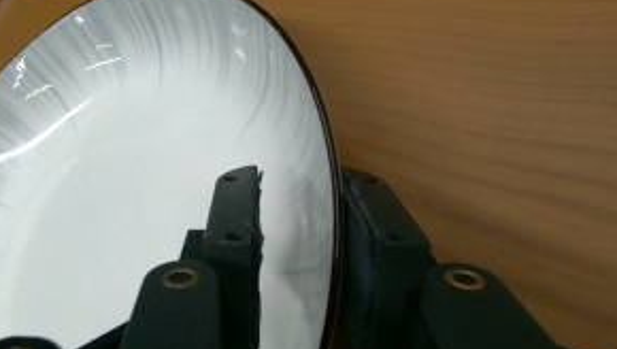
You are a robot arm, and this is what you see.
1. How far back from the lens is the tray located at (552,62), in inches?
4.7in
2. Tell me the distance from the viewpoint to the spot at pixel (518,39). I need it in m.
0.126m
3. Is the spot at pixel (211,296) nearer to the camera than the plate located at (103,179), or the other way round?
The spot at pixel (211,296)
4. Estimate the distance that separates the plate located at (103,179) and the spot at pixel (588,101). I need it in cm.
15.1cm
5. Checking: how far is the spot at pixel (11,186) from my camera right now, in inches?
6.9in
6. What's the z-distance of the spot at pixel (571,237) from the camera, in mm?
105mm
